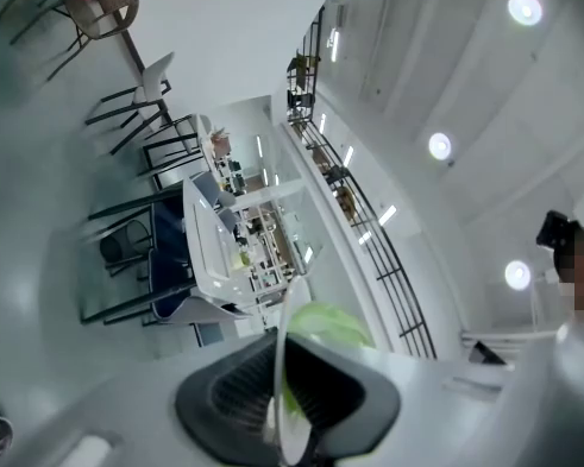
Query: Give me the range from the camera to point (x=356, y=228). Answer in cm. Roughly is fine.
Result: Looks like 421 cm.
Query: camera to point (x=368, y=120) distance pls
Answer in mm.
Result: It's 5663 mm away.
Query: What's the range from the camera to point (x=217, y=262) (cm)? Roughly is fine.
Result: 89 cm or so.
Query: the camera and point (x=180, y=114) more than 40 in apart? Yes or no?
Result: Yes.
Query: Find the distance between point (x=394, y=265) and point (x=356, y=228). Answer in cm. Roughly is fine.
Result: It comes to 123 cm.
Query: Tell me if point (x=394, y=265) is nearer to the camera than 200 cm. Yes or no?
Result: No.
